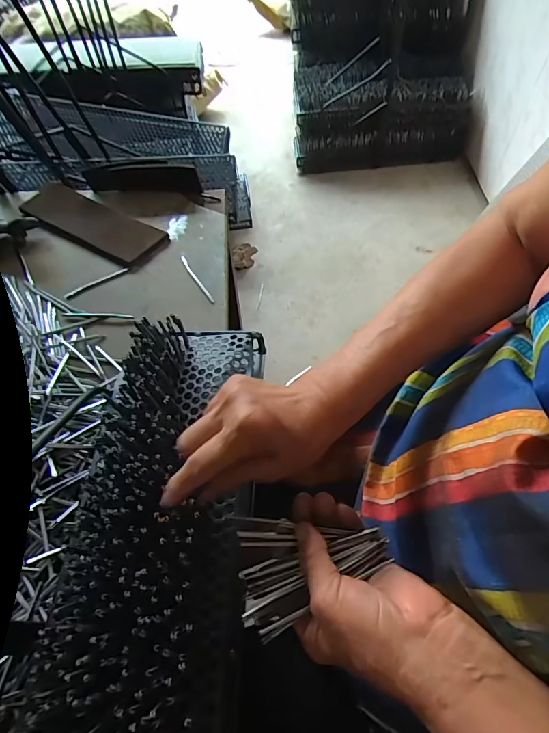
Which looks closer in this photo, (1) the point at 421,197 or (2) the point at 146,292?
(2) the point at 146,292

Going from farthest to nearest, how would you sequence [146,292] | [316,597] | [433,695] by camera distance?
[146,292] > [316,597] > [433,695]

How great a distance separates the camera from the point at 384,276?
1.28m

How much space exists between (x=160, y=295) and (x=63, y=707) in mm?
466

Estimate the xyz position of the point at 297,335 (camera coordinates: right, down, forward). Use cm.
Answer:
(6.4, -8.6, 116.3)

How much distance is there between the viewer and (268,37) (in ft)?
7.33

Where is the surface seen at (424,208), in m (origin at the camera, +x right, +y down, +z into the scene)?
(0.507, -0.535, 1.414)

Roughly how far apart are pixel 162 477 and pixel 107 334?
0.30m

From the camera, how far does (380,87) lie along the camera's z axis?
137.5 centimetres

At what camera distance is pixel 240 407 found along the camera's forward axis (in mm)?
277

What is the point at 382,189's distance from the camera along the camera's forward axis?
4.935 feet

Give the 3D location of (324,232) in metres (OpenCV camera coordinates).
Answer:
(0.165, -0.447, 1.391)

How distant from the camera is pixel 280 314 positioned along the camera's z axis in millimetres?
1209

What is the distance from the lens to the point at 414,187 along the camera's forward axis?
4.890 feet

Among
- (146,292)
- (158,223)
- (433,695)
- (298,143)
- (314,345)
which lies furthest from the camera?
(298,143)

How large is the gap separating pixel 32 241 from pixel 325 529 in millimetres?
649

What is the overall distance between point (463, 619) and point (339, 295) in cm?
107.0

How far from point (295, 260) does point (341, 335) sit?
31.2 cm

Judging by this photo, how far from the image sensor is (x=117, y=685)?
264mm

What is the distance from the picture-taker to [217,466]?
0.28 metres

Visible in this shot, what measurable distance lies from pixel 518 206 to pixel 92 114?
1048mm

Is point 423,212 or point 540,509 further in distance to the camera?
point 423,212

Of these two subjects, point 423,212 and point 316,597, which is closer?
point 316,597
